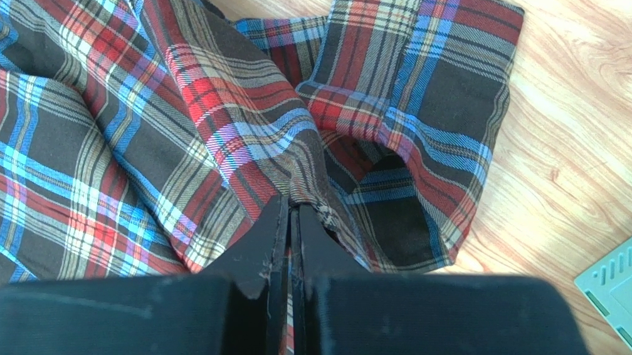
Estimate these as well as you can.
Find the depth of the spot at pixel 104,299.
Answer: 3 centimetres
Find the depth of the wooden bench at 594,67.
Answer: 25 centimetres
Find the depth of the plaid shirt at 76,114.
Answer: 28 centimetres
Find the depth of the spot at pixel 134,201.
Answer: 30 centimetres
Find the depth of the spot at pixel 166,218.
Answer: 30 centimetres
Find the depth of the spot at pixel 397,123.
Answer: 25 centimetres
